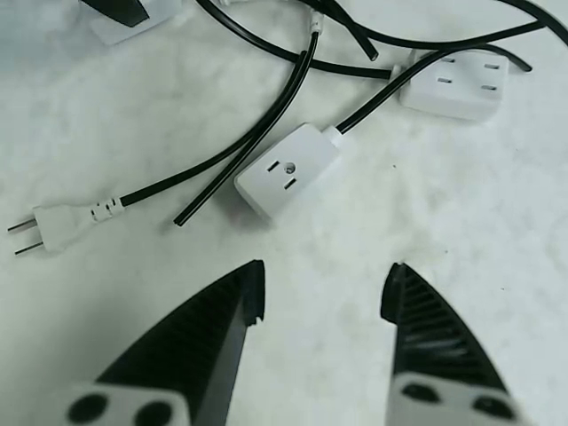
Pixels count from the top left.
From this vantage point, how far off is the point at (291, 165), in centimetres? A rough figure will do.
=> 19
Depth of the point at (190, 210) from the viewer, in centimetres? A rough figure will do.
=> 19
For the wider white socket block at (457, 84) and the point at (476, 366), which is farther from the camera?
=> wider white socket block at (457, 84)
